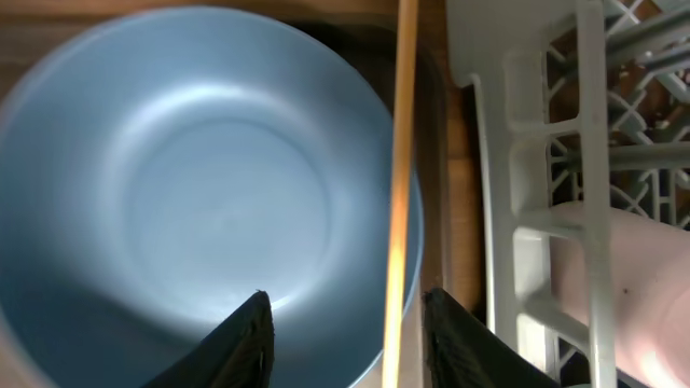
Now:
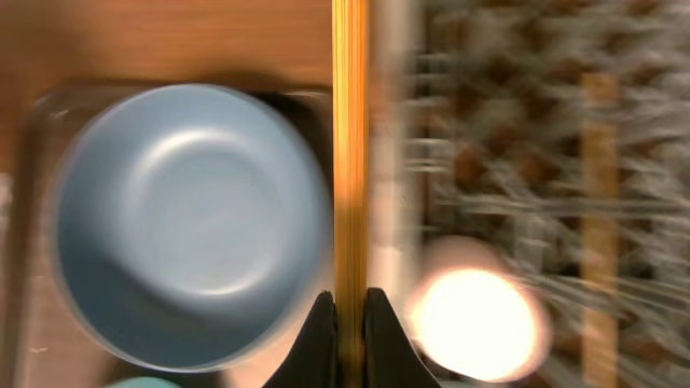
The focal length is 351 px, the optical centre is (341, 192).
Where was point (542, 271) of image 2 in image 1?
hidden
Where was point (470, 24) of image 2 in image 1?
out of view
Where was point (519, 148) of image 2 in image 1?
[637, 80]
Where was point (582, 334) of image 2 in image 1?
out of view
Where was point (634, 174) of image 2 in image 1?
out of view
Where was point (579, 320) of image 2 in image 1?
out of view
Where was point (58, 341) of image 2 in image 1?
out of view
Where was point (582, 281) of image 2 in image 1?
out of view
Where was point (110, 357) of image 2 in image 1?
out of view
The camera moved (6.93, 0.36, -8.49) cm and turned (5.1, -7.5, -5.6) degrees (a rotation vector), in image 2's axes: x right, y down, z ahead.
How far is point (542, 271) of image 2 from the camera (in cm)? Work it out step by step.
Match in image 1: hidden, so can't triangulate
Depth by eye ≈ 25.8 cm
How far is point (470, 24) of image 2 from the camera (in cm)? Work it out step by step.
Match in image 1: out of view, so can't triangulate
Depth by eye ≈ 27.7 cm
